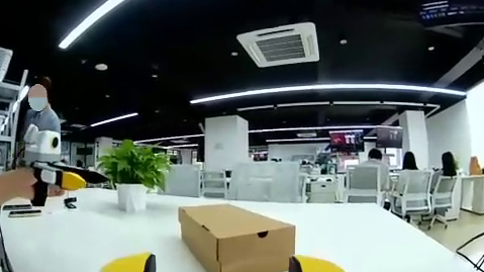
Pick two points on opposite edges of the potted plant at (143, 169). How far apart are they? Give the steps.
True size: about 28.8 cm
Opposite edges: (114, 184), (168, 157)
Size in pixels = sqrt((168 - 114)^2 + (184 - 157)^2) = 60 px
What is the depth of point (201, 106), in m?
5.151
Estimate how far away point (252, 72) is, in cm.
337.9
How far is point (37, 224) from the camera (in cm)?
54.2
